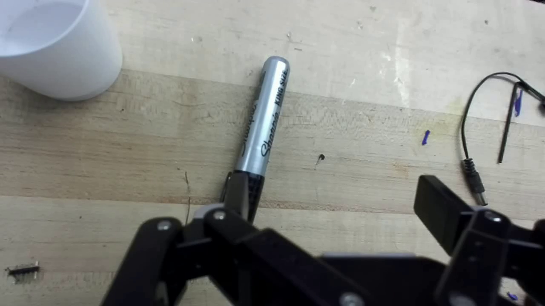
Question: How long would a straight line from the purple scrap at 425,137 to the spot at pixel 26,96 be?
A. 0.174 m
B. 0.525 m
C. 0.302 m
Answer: C

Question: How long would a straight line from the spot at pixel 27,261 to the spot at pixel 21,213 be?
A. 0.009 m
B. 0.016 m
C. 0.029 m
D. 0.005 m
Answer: C

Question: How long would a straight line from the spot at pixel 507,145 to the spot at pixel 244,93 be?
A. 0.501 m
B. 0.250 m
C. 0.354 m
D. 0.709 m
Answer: B

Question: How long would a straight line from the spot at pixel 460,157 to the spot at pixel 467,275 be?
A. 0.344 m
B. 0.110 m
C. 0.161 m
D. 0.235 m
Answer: D

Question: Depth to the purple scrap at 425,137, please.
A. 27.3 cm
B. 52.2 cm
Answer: A

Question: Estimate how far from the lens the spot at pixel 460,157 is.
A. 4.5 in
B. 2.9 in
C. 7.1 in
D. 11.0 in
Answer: D

